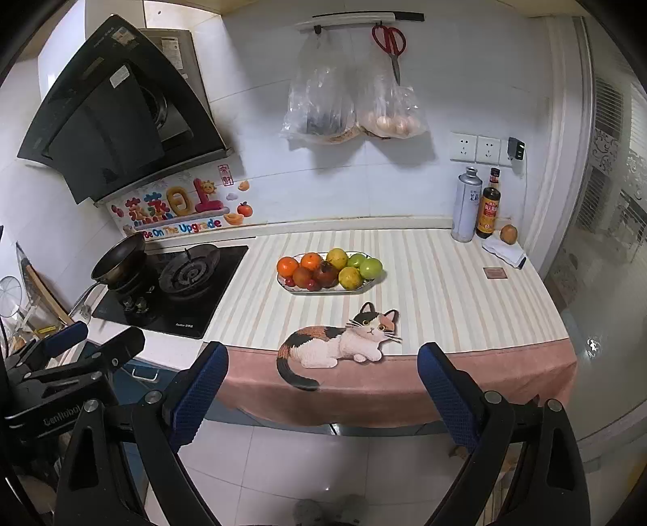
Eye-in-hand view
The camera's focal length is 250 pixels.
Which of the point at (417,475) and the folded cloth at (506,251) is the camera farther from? the point at (417,475)
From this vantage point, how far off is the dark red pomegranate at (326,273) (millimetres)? about 625 millimetres
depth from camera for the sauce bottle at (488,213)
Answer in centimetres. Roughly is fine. about 66 centimetres
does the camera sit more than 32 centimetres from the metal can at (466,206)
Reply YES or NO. YES
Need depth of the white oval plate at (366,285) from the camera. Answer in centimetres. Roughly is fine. about 66 centimetres
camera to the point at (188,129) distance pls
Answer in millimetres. about 574 millimetres
